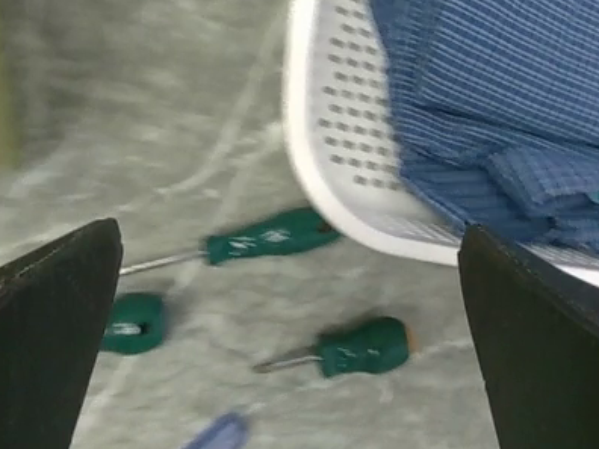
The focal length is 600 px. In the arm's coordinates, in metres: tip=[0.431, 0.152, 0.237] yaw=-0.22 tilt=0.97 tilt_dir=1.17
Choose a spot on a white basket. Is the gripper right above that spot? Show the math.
White basket: at (336, 130)
Spot straight below the gripper: (210, 216)
Error right in the picture ≈ 0.073 m
Error up in the picture ≈ 0.052 m
Picture right, in the arm's axes = (cos(yaw), sin(yaw)) = (cos(-0.22), sin(-0.22)) = (0.976, -0.218)
Picture up, in the arm's axes = (-sin(yaw), cos(yaw)) = (0.218, 0.976)
Move = error right * picture right + error up * picture up = 0.073 * (0.976, -0.218) + 0.052 * (0.218, 0.976) = (0.083, 0.035) m
Goal = tip + move = (0.431, 0.152) + (0.083, 0.035) = (0.514, 0.187) m
Length of the move = sqrt(0.083^2 + 0.035^2) = 0.090 m
Lined up (within 0.02 m)? 0.090 >= 0.02, so no
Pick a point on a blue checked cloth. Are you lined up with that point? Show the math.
Blue checked cloth: at (545, 43)
Spot straight below the gripper: (210, 216)
Error right in the picture ≈ 0.200 m
Error up in the picture ≈ 0.108 m
Picture right, in the arm's axes = (cos(yaw), sin(yaw)) = (cos(-0.22), sin(-0.22)) = (0.976, -0.218)
Picture up, in the arm's axes = (-sin(yaw), cos(yaw)) = (0.218, 0.976)
Move = error right * picture right + error up * picture up = 0.200 * (0.976, -0.218) + 0.108 * (0.218, 0.976) = (0.219, 0.062) m
Goal = tip + move = (0.431, 0.152) + (0.219, 0.062) = (0.650, 0.214) m
Length of the move = sqrt(0.219^2 + 0.062^2) = 0.228 m
Lined up (within 0.02 m)? 0.228 >= 0.02, so no
